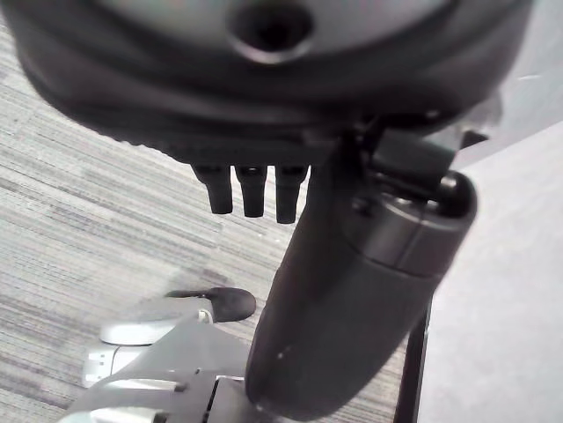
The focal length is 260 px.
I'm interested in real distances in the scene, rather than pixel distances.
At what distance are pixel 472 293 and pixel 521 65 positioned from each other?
482mm

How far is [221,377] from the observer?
0.167 metres

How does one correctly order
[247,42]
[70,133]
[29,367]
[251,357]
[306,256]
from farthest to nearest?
1. [70,133]
2. [29,367]
3. [251,357]
4. [306,256]
5. [247,42]

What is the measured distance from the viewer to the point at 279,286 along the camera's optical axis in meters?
0.102

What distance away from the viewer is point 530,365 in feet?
1.498

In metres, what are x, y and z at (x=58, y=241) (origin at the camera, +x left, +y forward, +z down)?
(0.455, 0.539, 0.041)

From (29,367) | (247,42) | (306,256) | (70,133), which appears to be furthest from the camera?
(70,133)

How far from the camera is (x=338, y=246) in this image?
0.070m

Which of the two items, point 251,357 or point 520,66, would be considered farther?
point 520,66

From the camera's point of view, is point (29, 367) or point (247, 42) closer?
point (247, 42)

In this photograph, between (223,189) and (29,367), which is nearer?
(223,189)

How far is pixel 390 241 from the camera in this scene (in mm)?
61

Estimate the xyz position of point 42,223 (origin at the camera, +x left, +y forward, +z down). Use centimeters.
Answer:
(48.5, 53.6, 0.4)

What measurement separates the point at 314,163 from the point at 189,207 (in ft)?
1.941

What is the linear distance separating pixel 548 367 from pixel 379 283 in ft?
1.937

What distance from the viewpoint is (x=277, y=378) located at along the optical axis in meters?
0.117

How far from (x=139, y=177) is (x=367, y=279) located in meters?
0.655

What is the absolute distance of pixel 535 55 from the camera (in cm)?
50.0

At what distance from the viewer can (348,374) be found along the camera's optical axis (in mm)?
98

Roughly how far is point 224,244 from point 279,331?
53.3cm

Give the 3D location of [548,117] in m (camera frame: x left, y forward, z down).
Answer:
(-0.592, 0.590, -0.232)

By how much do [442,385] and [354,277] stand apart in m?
0.698

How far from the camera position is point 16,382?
0.460 metres
